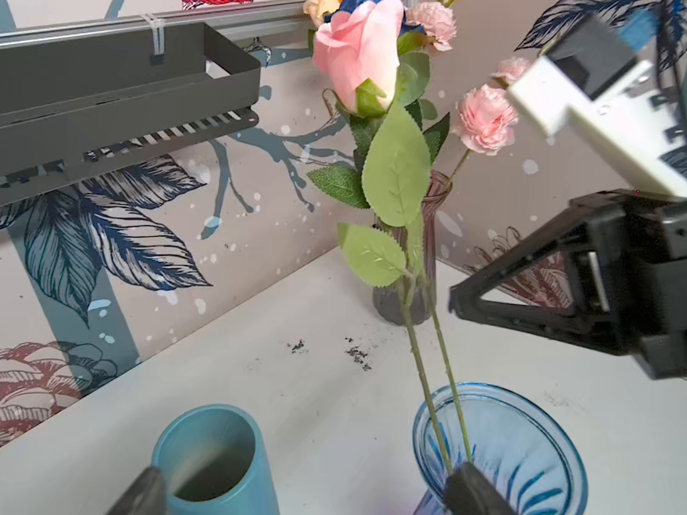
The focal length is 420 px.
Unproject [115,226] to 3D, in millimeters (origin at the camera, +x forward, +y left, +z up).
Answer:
(536, 306, 39)

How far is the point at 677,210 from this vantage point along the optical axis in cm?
17.5

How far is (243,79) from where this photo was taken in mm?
407

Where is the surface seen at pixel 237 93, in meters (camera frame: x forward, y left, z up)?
(0.408, 0.108, 0.154)

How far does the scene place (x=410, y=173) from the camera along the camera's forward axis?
10.28 inches

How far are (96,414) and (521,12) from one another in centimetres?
78.3

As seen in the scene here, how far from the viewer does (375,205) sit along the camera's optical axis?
25.6cm

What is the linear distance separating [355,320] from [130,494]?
61.9 centimetres

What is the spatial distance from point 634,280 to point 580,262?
2.3 centimetres

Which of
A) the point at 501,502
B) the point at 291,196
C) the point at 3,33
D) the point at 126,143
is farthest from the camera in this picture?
the point at 291,196

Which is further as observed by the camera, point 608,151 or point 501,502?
point 608,151

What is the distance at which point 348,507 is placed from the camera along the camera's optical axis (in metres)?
0.463

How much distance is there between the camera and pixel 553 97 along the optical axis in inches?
8.08

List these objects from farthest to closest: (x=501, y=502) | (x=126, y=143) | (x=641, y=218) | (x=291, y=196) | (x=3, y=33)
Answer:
1. (x=291, y=196)
2. (x=3, y=33)
3. (x=126, y=143)
4. (x=641, y=218)
5. (x=501, y=502)

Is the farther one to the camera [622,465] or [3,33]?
[622,465]

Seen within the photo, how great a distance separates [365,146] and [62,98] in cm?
33.2

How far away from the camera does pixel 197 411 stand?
0.954 ft

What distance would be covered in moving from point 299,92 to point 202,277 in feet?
1.063

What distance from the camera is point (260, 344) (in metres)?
0.647

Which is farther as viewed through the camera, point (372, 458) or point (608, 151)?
point (372, 458)

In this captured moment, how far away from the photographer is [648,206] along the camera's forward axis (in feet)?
0.646

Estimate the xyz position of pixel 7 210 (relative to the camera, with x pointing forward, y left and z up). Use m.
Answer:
(0.437, 0.377, 0.049)

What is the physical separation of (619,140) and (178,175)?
1.721ft
